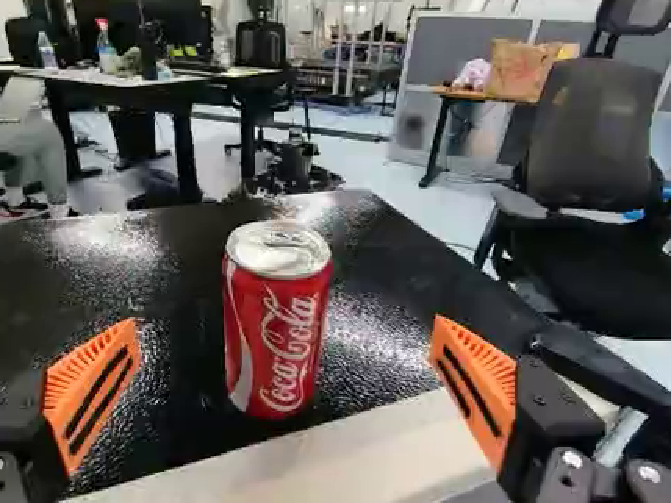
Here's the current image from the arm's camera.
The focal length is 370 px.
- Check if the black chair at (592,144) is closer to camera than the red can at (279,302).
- no
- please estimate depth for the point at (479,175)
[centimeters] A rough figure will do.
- roughly 348cm
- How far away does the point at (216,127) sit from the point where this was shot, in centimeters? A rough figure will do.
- roughly 434cm
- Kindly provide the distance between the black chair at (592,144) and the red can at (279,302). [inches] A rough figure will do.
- roughly 56in
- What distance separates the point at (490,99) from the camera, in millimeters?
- roughly 2526mm
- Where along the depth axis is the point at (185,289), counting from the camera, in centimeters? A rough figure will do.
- roughly 31cm
